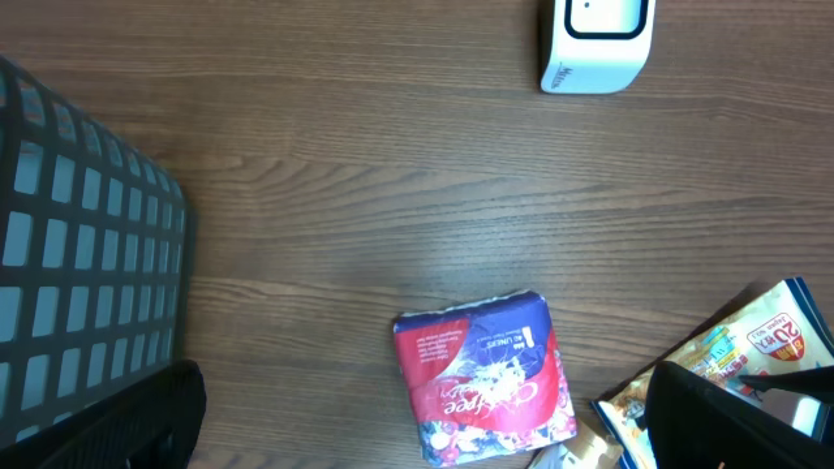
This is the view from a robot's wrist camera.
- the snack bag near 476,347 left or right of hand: Right.
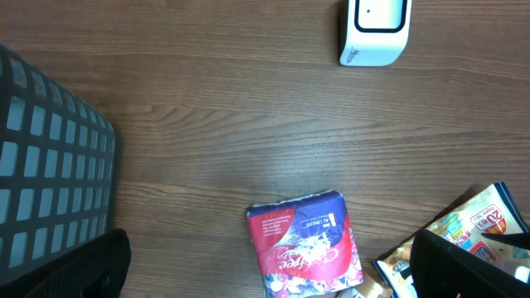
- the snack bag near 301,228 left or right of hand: Right.
